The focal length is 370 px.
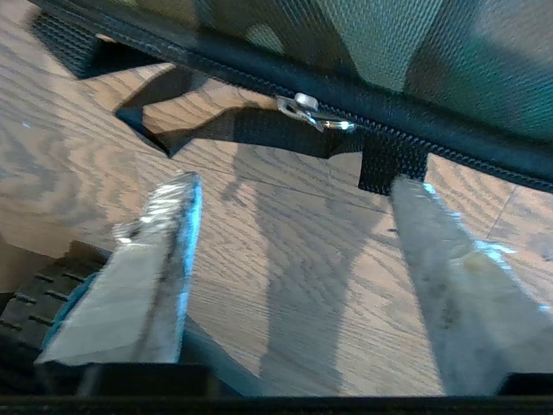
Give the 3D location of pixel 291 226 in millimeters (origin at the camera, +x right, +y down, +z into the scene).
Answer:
(13, 17, 328)

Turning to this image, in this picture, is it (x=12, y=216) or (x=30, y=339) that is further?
(x=12, y=216)

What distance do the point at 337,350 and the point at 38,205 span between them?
0.375m

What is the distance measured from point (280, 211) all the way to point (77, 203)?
23.1cm

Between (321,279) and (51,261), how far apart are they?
0.353 meters

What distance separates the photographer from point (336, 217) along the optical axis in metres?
0.310

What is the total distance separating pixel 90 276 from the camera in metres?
0.377

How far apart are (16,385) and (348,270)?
29.2cm

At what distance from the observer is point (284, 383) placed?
0.466 metres

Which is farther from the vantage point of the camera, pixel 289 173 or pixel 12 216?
pixel 12 216

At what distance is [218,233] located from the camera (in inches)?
14.07

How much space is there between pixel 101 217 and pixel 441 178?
33.5cm

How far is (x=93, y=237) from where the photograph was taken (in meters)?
0.417

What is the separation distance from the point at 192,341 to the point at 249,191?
0.816ft

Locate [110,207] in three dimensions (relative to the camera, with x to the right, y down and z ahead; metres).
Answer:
(-0.175, 0.001, 0.382)

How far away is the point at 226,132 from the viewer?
0.288 m

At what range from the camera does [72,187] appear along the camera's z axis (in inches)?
15.04

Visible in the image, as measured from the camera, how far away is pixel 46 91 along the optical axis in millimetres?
324

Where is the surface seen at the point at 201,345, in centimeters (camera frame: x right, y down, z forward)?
(-9.5, 17.5, 46.4)

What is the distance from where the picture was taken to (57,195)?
39.4cm

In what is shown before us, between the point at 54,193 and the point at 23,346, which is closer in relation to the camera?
the point at 23,346
